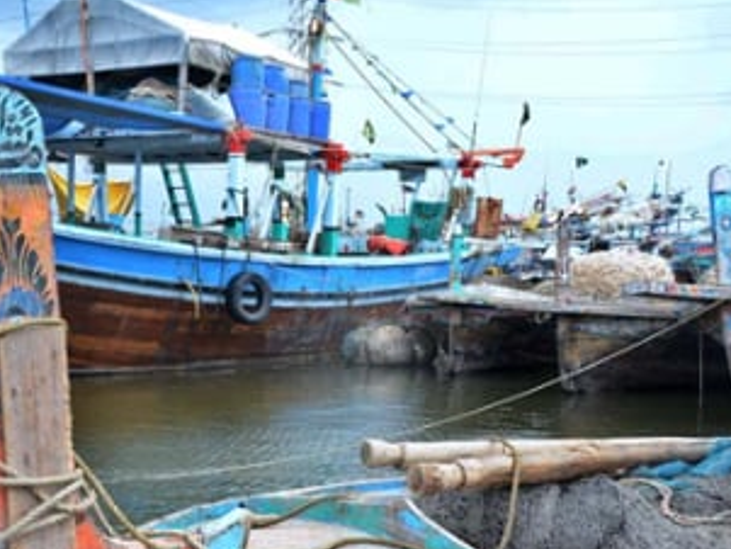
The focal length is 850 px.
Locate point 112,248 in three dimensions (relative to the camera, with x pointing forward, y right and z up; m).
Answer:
(11.90, -3.64, 0.37)

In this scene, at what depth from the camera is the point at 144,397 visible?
10.9m

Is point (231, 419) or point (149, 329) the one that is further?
point (149, 329)

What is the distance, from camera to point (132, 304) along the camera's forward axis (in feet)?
40.7

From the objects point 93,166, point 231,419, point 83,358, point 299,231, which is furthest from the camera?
point 299,231

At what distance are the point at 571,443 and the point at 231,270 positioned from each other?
10.5 meters

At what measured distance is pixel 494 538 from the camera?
3.33 metres

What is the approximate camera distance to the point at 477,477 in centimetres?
317

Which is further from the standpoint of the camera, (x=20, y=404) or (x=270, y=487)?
(x=270, y=487)

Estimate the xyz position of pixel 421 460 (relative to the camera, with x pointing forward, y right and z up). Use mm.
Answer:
(3291, 202, -707)

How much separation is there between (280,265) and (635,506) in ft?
37.7

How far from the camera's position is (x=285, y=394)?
39.7 ft

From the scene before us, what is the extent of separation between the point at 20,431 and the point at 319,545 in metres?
1.27

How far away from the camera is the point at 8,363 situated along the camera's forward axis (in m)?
2.40

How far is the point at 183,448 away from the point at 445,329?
727 cm

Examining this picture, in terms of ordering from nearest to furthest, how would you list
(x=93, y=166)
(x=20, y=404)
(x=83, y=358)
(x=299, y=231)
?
(x=20, y=404)
(x=83, y=358)
(x=93, y=166)
(x=299, y=231)

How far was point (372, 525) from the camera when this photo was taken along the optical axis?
3.40 m

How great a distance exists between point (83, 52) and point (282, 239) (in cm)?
491

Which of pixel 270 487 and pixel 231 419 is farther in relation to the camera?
pixel 231 419

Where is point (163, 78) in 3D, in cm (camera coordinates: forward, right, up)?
(1444, -351, 339)

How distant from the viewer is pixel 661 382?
1296cm

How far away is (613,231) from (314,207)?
23.8 m

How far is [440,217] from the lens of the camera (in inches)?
853
